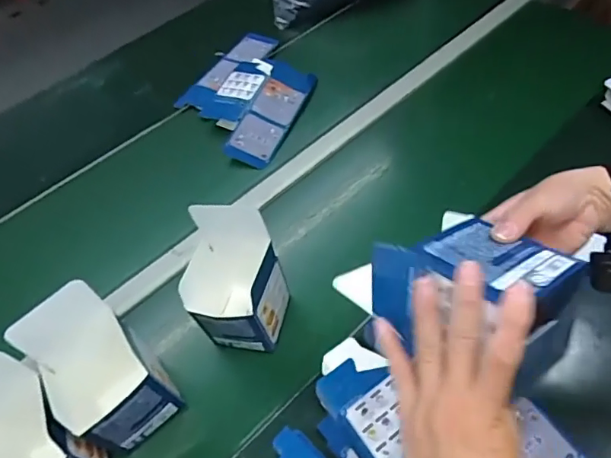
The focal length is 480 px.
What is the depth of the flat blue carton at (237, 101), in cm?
89.6
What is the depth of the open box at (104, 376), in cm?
50.7
